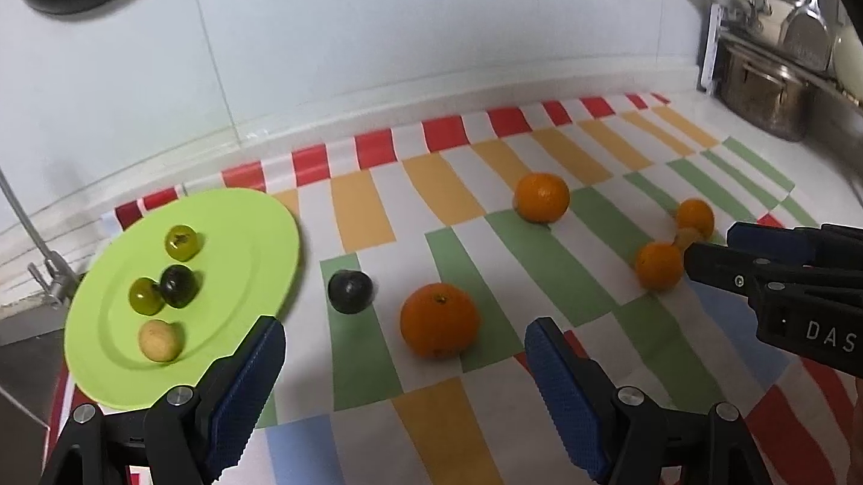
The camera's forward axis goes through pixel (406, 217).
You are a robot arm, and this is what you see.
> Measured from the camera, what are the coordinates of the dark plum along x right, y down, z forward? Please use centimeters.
(-3.2, 4.0, 21.2)
